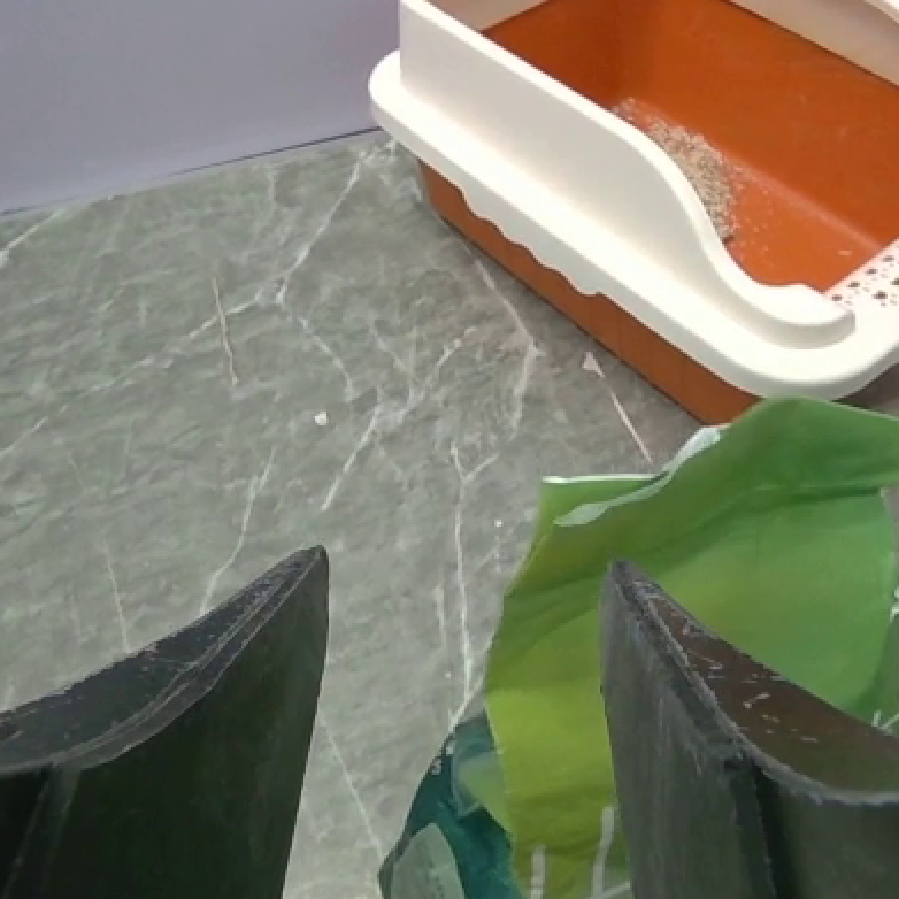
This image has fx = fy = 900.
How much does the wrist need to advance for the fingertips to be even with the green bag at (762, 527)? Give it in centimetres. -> 5.2cm forward.
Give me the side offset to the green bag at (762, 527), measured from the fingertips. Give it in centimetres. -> Looks like 7.1cm right.
